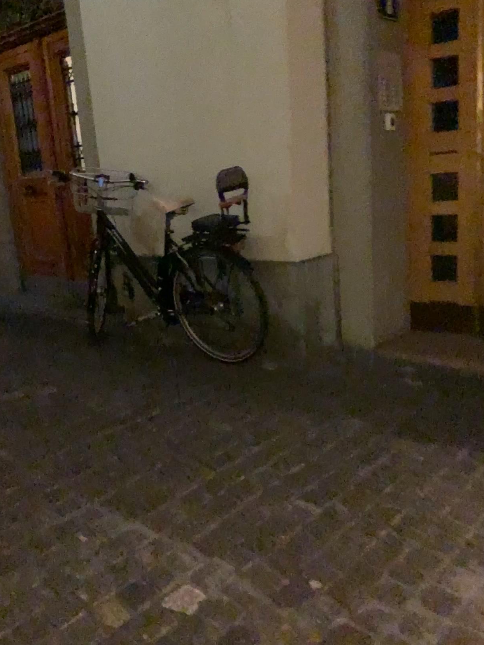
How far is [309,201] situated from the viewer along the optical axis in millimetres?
3321

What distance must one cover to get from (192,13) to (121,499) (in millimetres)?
2643

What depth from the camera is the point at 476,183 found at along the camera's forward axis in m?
3.43

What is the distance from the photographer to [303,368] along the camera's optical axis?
11.2ft

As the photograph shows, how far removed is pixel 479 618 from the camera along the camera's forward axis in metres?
1.64

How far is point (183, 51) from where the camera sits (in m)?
3.57

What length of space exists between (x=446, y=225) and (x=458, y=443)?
4.90ft

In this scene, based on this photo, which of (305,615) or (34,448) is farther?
(34,448)

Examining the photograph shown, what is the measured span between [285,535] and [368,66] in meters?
2.45

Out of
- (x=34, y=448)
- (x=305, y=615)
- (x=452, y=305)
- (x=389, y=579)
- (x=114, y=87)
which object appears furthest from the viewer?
(x=114, y=87)

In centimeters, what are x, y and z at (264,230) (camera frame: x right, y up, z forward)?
(12, 50, 345)

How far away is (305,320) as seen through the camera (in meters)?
3.48

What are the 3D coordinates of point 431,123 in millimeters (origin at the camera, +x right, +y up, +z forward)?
(1052, 1105, 3498)

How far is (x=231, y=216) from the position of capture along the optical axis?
3.44 meters

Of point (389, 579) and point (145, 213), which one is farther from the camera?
point (145, 213)

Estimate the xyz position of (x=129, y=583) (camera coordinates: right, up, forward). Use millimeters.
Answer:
(-325, -756, 1840)

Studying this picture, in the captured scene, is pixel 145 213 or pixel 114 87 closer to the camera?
pixel 145 213

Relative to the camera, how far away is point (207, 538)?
6.63ft

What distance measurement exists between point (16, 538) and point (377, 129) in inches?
103

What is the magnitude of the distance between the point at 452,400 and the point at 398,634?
150cm

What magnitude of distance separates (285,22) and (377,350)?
5.84 ft

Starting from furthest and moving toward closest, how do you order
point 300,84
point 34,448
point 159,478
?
point 300,84, point 34,448, point 159,478

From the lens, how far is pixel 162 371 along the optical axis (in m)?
3.54
